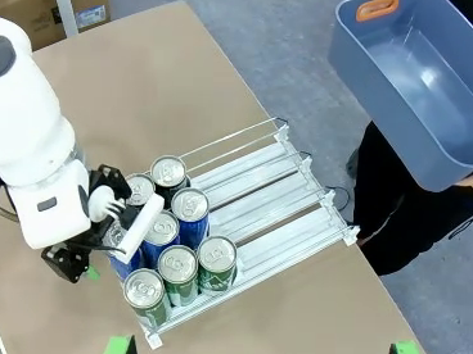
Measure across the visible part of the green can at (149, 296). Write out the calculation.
Real span ≈ 4.5 cm
Edges: (133, 307), (163, 288)
Span in pixels = √((163 - 133)² + (307 - 288)²) = 36 px
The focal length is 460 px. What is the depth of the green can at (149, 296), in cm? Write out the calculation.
Depth = focal length × real span / span in pixels = 460 × 4.5 / 36 = 57.5 cm
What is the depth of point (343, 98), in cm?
204.2
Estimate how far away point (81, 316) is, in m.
0.678
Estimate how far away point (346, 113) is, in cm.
200.7
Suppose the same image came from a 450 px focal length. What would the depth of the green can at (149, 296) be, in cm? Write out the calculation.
Depth = focal length × real span / span in pixels = 450 × 4.5 / 36 = 56.2 cm
